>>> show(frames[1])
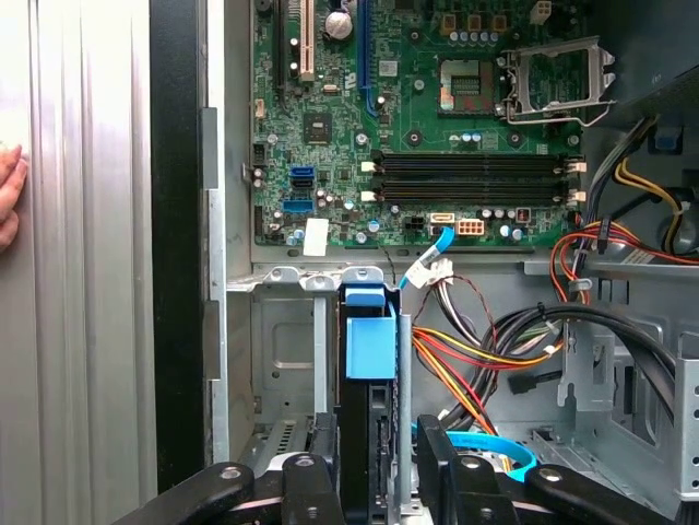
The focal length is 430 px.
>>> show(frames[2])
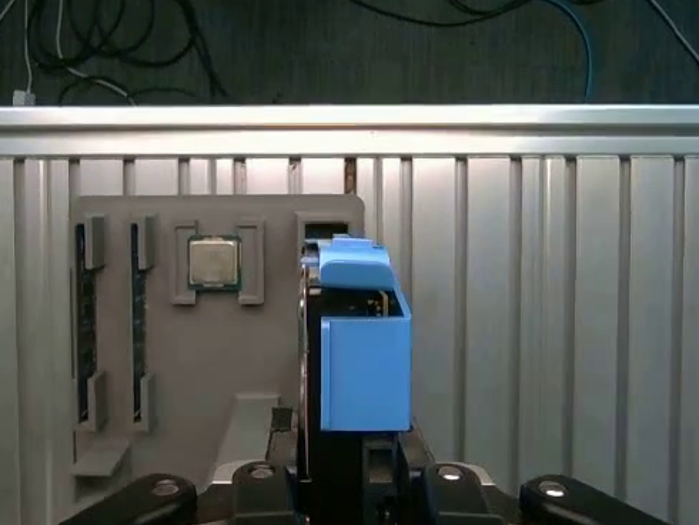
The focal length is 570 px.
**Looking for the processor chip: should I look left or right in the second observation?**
left

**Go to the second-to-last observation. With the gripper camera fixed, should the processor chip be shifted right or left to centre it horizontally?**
left

